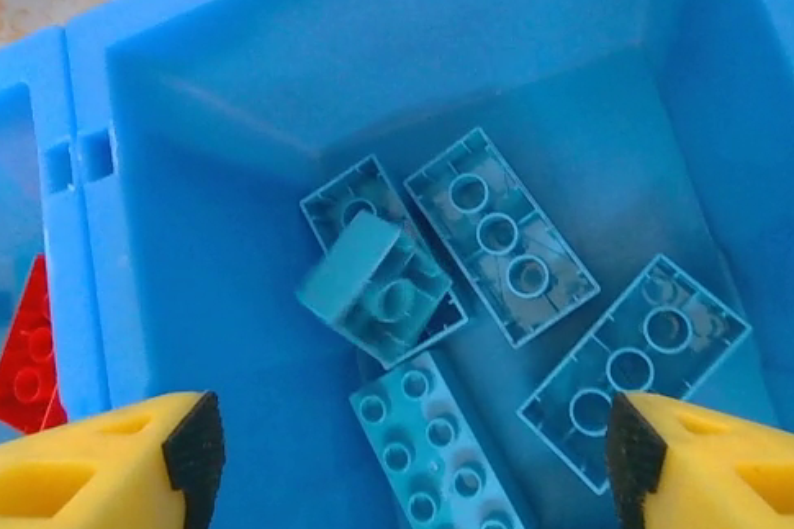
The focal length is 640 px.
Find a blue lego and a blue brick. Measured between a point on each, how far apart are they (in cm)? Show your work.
Blue lego: pixel (663, 334), depth ≈ 18.4 cm
Blue brick: pixel (460, 501), depth ≈ 19.2 cm
Offset across the image ≈ 7.8 cm
Depth offset = 19.2 - 18.4 = 0.8 cm
Straight-line distance = √(offset across the image² + depth offset²) = √(7.8² + 0.8²) = 7.8 cm
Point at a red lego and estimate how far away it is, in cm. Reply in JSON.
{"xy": [23, 390], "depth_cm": 24.6}
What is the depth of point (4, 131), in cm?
17.2
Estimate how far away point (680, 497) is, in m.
0.07
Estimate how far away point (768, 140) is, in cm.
13.1
